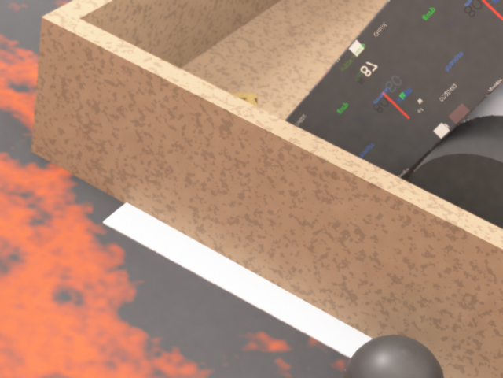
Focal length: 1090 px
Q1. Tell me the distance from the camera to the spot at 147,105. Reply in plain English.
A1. Around 48cm.

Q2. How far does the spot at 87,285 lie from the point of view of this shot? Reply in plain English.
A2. About 47cm.

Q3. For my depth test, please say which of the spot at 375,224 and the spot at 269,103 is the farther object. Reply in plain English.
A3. The spot at 269,103 sits farther back.

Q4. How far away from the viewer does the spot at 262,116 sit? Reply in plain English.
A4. The camera is 46cm from the spot at 262,116.

